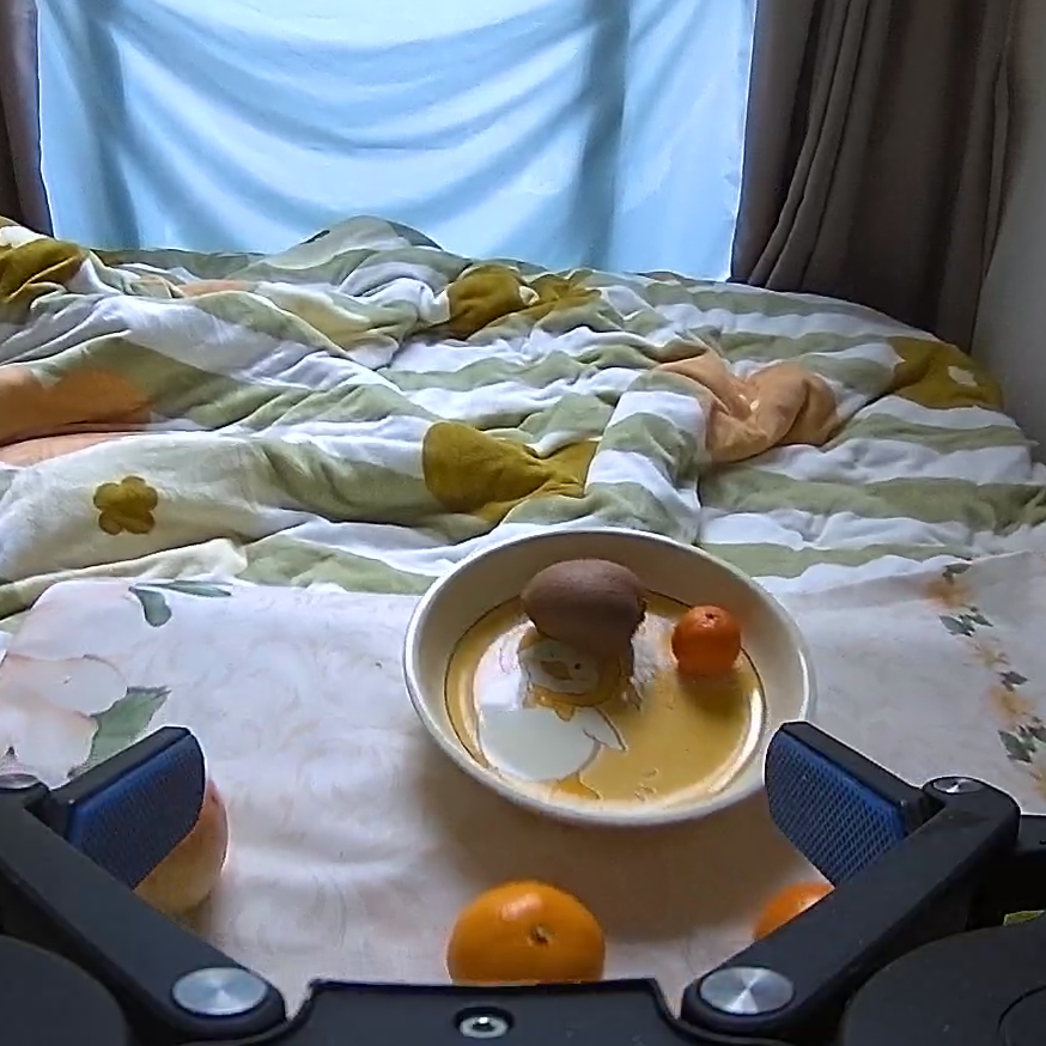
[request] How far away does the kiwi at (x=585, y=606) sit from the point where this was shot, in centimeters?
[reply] 42.9 centimeters
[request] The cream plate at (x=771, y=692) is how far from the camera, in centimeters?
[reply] 42.0 centimeters
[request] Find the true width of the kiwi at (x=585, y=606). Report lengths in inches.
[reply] 2.3 inches
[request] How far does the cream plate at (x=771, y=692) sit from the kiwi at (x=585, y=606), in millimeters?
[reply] 102 millimeters
